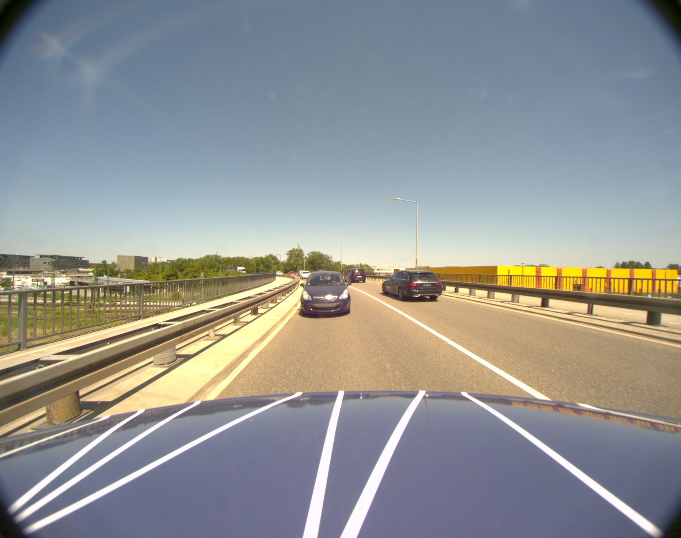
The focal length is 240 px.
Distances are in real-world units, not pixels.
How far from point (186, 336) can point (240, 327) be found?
295cm

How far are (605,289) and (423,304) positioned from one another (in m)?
6.27

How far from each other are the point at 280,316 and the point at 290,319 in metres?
0.43

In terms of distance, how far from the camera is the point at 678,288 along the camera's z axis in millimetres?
6673

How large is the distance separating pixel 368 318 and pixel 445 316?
99.8 inches

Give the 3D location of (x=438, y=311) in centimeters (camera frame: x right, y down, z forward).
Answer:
(353, 145, 877)

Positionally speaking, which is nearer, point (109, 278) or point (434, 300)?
point (434, 300)

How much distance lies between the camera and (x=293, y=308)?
10.1 m

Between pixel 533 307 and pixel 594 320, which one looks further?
pixel 533 307

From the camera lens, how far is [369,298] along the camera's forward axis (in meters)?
12.9

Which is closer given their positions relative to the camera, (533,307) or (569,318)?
(569,318)

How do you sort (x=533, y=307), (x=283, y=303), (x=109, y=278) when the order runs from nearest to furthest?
1. (x=533, y=307)
2. (x=283, y=303)
3. (x=109, y=278)

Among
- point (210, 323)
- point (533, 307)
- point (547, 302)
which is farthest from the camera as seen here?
point (533, 307)

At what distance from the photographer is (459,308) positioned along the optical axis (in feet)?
30.8

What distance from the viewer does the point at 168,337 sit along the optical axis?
3524 millimetres

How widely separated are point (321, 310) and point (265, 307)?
247cm

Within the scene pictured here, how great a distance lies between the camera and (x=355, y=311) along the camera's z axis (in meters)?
9.04

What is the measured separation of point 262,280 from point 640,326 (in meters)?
19.4

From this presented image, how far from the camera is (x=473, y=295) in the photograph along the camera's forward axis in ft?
38.8

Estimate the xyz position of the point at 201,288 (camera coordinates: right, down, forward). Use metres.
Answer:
(-5.53, 0.66, 9.40)

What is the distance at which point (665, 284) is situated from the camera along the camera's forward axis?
22.9 feet

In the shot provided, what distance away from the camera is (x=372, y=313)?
872 cm

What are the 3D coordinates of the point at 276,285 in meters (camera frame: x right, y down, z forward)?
(-5.99, 1.29, 21.94)
